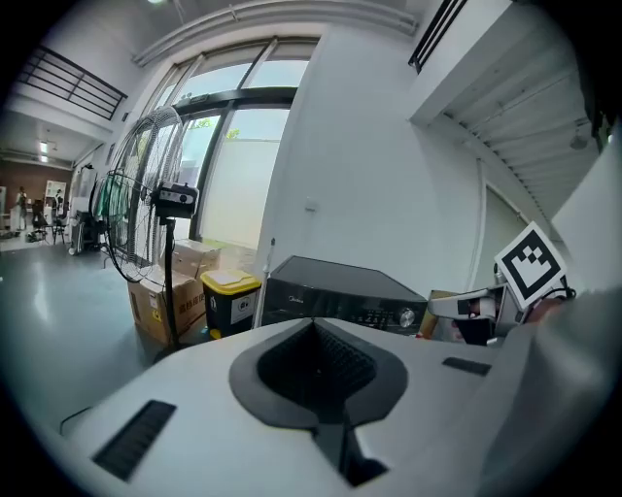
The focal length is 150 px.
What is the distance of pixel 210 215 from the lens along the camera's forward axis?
1441mm

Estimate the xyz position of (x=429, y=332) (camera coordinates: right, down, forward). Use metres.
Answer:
(1.278, 0.915, 1.211)

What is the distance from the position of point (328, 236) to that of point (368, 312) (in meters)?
0.793

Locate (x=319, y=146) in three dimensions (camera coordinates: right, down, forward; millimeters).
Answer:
(65, -870, 1090)

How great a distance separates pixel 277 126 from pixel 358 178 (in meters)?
1.108

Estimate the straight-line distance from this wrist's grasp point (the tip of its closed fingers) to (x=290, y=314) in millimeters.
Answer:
379

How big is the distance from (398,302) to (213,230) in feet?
5.802

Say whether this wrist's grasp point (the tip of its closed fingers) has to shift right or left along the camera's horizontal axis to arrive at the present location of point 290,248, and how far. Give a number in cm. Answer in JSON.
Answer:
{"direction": "left", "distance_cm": 18.1}

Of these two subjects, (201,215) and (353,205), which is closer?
(353,205)

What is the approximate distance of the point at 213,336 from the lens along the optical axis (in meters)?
0.960

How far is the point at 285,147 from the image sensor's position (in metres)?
1.081

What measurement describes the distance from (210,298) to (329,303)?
0.973 metres

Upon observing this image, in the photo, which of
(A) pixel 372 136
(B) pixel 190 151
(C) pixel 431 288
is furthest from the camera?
(B) pixel 190 151

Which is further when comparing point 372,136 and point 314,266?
point 372,136

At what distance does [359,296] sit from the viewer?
16.92 inches

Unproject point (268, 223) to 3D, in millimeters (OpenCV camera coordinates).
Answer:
(-346, -203, 1149)

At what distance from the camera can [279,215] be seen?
115.4 centimetres

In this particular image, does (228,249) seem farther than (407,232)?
Yes

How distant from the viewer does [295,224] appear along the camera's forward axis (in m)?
1.158

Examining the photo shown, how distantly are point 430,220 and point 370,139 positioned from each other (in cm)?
91.8

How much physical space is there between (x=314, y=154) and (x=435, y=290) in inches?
68.58

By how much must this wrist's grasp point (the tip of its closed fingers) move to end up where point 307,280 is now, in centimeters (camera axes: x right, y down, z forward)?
(-2.2, 5.5, 38.7)

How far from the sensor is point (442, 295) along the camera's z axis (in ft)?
3.928

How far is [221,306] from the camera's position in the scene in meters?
0.892

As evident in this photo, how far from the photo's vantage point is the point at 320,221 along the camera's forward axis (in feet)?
3.782

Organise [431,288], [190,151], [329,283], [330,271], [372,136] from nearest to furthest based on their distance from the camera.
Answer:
[329,283], [330,271], [372,136], [431,288], [190,151]

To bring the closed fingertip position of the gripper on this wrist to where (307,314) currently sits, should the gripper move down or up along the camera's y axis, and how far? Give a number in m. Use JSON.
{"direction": "down", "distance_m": 0.157}
